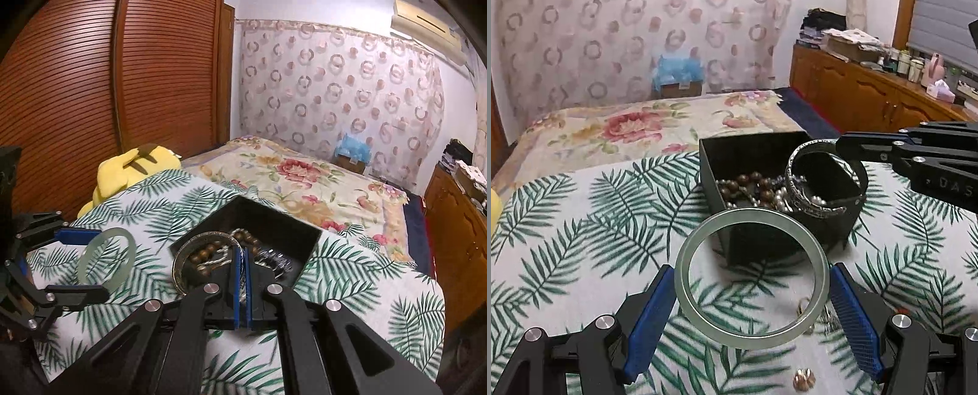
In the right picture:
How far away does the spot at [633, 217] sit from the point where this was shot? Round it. about 10 in
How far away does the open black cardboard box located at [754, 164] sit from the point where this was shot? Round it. about 12 in
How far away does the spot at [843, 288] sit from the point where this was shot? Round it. about 4 in
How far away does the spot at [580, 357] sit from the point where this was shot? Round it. about 2 in
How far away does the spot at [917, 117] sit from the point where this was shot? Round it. about 44 in
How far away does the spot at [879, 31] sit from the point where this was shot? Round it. about 61 in
